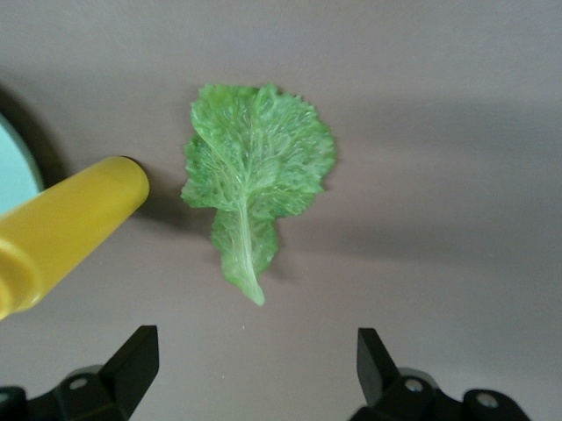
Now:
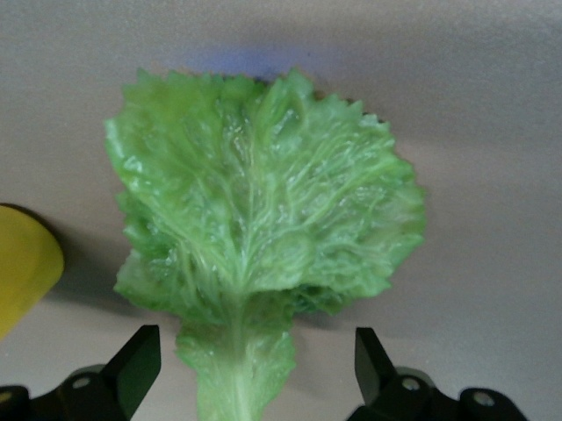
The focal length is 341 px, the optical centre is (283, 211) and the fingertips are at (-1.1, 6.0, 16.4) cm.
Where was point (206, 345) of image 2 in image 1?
[227, 227]
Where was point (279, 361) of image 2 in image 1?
[268, 242]
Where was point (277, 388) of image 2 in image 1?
[268, 261]
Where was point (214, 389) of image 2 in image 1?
[232, 255]
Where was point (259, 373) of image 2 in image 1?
[257, 247]
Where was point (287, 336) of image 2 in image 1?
[272, 229]
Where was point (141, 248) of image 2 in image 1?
[194, 177]
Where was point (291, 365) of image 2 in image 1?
[275, 247]
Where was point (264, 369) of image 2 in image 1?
[260, 246]
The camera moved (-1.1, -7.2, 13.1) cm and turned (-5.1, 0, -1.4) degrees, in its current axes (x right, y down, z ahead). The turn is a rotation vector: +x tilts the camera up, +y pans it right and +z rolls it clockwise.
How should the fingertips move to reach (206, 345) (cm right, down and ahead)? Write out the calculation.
In image 1: (227, 227)
Lens distortion: small
Without the rotation = (227, 227) rotated by (5.1, 0, 1.4) degrees = (227, 195)
Disparity in y = 195 - 345 = -150 px
Pixels from centre = 195 - 211 = -16 px
Depth = (focal length · move down - pixels from centre · move ahead) / disparity = (341 · (-7.2) - (-16) · 13.1) / (-150) = (-2455.2 - (-209.6)) / (-150) = -2245.6 / (-150) = 15.0 cm
Right of the camera = (x - centre x) · depth / focal length = (206 - 283) · 15.0 / 341 = -3.4 cm
Down from the camera = (y - centre y) · depth / focal length = (345 - 211) · 15.0 / 341 = 5.9 cm
Offset = (right, down, depth) - fingertips = (-3.4, 5.9, 15.0) - (-1.1, 6.0, 16.4) = (-2.3, -0.1, -1.4) cm
Between the fingers? maybe
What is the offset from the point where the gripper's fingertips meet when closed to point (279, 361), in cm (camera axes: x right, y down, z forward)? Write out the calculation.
In image 1: (268, 242)
Lens distortion: small
Without the rotation = (268, 242) rotated by (5.1, 0, 1.4) degrees = (268, 211)
Disparity in y = 211 - 361 = -150 px
Pixels from centre = 211 - 211 = 0 px
Depth = (focal length · move down - pixels from centre · move ahead) / disparity = (341 · (-7.2) - 0 · 13.1) / (-150) = (-2455.2 - 0) / (-150) = -2455.2 / (-150) = 16.4 cm
Right of the camera = (x - centre x) · depth / focal length = (279 - 283) · 16.4 / 341 = -0.2 cm
Down from the camera = (y - centre y) · depth / focal length = (361 - 211) · 16.4 / 341 = 7.2 cm
Offset = (right, down, depth) - fingertips = (-0.2, 7.2, 16.4) - (-1.1, 6.0, 16.4) = (0.9, 1.2, 0.0) cm
Between the fingers? maybe
